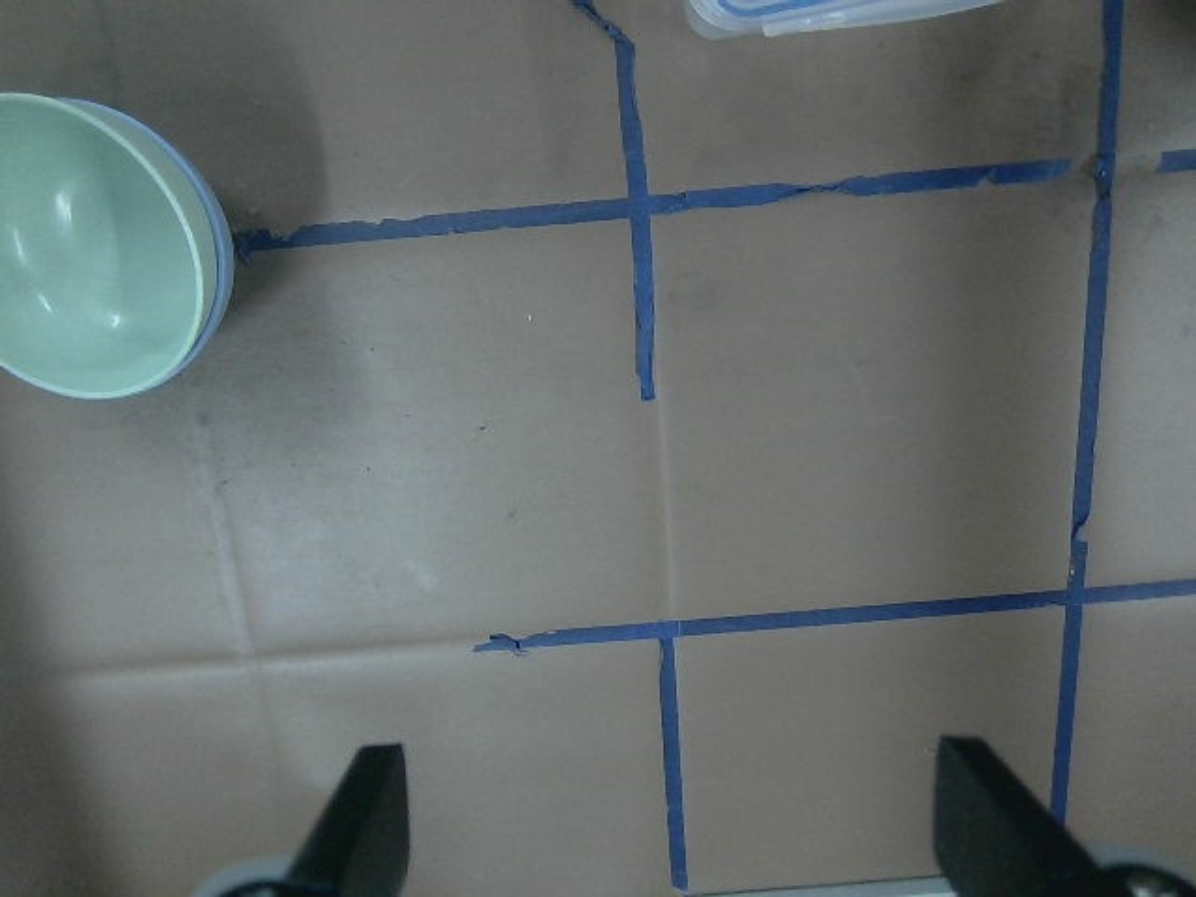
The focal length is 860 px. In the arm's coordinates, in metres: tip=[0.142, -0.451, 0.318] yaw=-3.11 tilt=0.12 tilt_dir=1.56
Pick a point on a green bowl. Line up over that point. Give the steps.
Green bowl: pixel (105, 225)
Where the gripper would land: (628, 433)
Error right in the picture ≈ -0.261 m
Error up in the picture ≈ 0.114 m
Picture right, in the arm's axes = (cos(yaw), sin(yaw)) = (cos(-3.11), sin(-3.11)) = (-1.000, -0.032)
Picture up, in the arm's axes = (-sin(yaw), cos(yaw)) = (0.032, -1.000)
Move = error right × picture right + error up × picture up = -0.261 × (-1.000, -0.032) + 0.114 × (0.032, -1.000) = (0.265, -0.106) m
Goal = tip + move = (0.142, -0.451) + (0.265, -0.106) = (0.407, -0.557) m
Length of the move = √(0.265² + (-0.106)²) = 0.285 m
Lined up before moving (within 0.02 m)? 0.285 ≥ 0.02, so no
